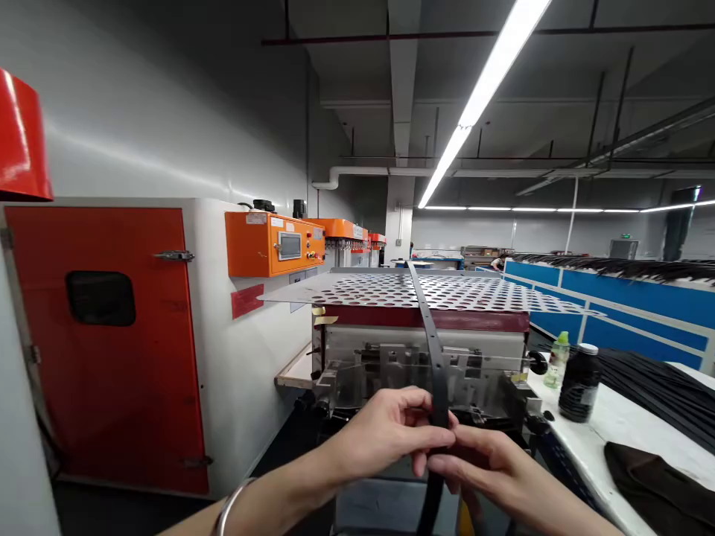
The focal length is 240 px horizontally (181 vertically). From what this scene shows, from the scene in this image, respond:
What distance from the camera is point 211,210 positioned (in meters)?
0.874

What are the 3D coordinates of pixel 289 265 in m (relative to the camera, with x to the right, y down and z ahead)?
(-0.290, -0.017, 1.070)

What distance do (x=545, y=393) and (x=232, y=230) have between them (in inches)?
46.94

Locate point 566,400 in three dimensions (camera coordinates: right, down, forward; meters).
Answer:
(0.485, 0.411, 0.512)

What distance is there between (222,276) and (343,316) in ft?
2.342

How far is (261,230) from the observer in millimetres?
885

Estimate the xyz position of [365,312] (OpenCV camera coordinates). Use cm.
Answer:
(1.5, 9.9, 40.2)

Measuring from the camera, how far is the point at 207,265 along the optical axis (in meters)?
0.906

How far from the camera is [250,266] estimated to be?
0.914 metres

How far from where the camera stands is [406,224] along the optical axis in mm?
7338

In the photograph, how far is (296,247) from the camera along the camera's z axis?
110.4 centimetres

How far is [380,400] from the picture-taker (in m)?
0.234

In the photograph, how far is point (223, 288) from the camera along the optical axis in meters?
0.959

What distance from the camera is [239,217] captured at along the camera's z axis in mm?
894
